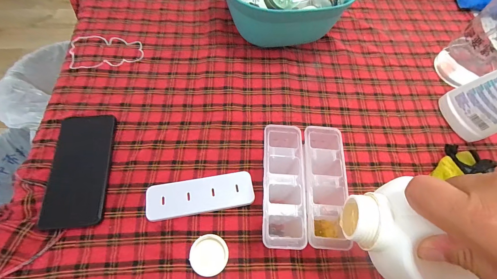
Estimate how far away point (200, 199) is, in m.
0.342
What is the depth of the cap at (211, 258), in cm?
30.9
